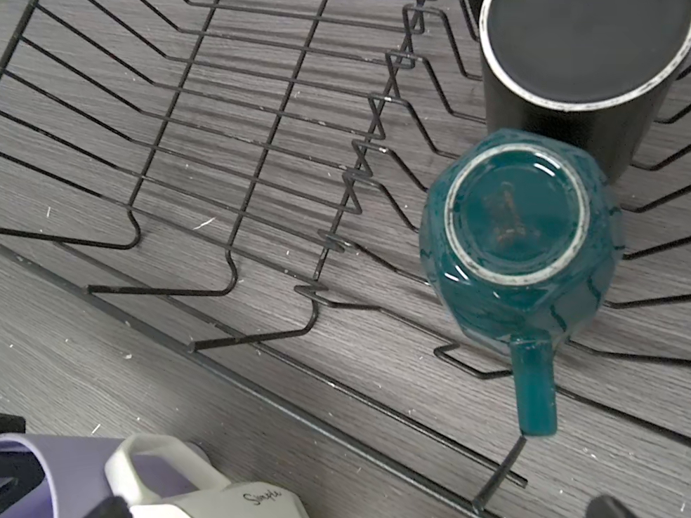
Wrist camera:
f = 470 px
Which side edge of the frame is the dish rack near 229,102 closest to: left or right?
left

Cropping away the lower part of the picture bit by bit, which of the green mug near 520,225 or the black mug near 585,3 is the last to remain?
the black mug

